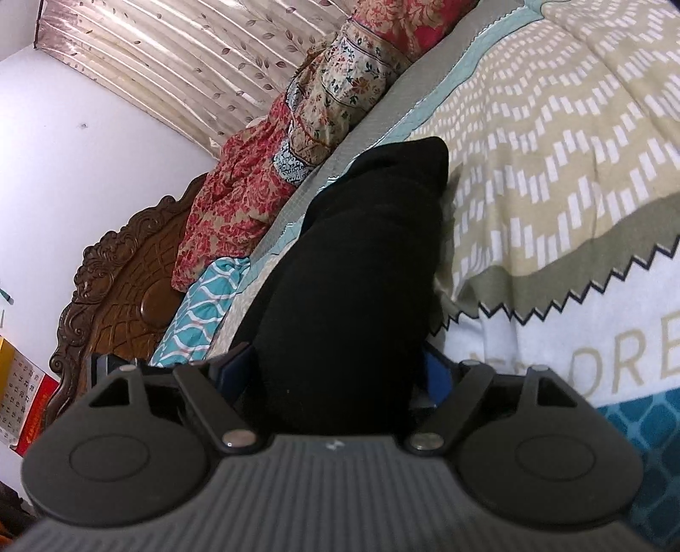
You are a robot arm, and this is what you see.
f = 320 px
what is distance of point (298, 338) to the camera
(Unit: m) 0.114
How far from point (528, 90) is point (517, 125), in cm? 3.9
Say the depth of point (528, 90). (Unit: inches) 5.8
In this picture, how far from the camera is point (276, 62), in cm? 112.0
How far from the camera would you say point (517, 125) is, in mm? 142
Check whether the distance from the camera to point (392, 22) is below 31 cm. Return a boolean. False
